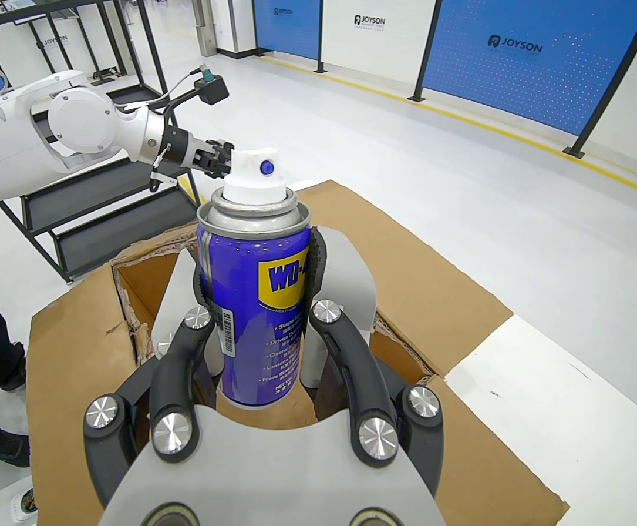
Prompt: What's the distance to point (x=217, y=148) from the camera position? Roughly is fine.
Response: 41cm.

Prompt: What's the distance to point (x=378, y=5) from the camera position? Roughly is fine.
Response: 264cm.

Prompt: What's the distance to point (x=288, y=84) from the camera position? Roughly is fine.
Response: 317cm.

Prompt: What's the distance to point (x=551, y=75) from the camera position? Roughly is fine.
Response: 211cm.

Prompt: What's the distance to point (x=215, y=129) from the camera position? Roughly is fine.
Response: 234cm.

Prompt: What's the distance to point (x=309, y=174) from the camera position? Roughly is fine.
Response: 195cm.

